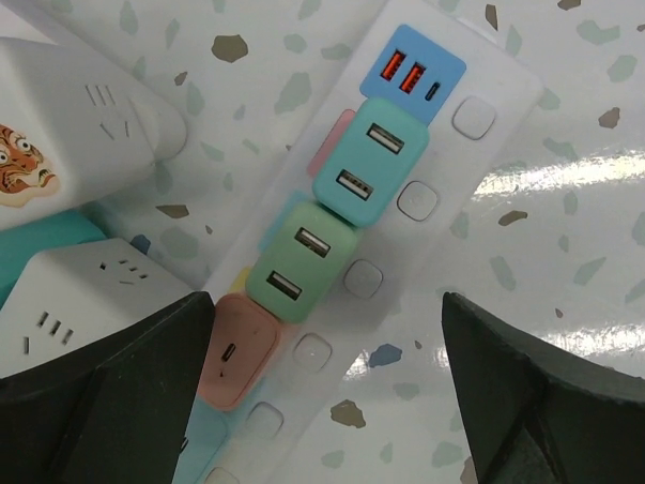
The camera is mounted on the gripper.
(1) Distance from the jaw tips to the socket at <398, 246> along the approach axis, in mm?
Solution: Around 37 mm forward.
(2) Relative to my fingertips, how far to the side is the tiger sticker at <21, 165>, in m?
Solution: From here, 0.098 m left.
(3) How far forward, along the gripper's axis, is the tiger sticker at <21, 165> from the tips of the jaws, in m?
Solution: 0.025 m ahead.
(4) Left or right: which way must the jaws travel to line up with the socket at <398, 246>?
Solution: Looks like right.
